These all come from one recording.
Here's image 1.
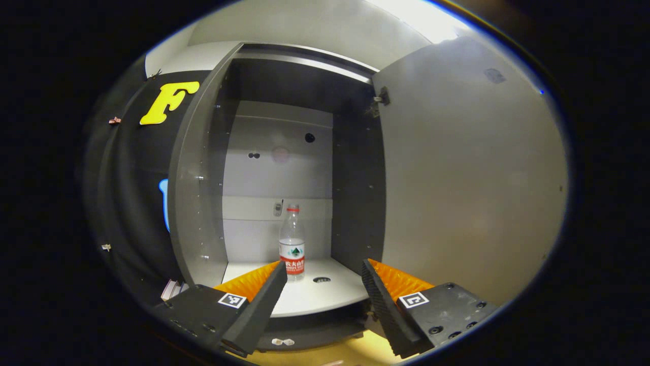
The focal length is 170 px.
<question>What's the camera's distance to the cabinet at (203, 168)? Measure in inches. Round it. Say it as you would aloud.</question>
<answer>ten inches</answer>
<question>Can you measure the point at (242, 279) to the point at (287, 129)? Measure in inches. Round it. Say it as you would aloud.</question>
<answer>twenty inches</answer>
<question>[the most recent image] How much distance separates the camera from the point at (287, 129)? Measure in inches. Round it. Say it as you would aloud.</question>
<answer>twenty inches</answer>
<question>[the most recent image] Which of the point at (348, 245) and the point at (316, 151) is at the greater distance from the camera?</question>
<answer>the point at (316, 151)</answer>
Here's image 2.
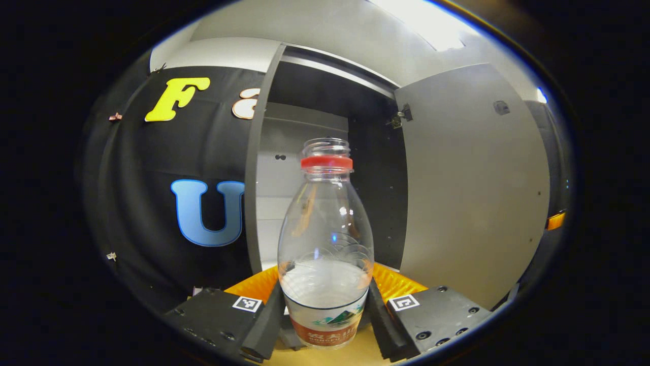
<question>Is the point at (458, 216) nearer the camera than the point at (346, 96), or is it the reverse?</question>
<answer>the point at (458, 216)</answer>
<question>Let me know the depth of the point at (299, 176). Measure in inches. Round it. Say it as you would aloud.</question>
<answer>twenty-one inches</answer>
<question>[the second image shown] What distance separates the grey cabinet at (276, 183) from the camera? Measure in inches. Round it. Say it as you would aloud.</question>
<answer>twenty inches</answer>
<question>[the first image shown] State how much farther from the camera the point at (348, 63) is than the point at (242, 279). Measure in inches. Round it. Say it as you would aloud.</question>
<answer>eight inches</answer>
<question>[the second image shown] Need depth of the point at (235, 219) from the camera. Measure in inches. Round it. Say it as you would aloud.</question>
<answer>twenty-three inches</answer>
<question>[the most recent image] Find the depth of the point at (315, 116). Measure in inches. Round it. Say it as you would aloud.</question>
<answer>twenty-three inches</answer>
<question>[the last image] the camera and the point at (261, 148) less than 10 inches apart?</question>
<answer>no</answer>
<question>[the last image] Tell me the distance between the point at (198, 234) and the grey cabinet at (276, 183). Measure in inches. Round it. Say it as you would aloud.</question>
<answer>sixteen inches</answer>
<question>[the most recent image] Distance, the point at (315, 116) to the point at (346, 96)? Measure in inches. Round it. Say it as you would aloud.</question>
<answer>seven inches</answer>
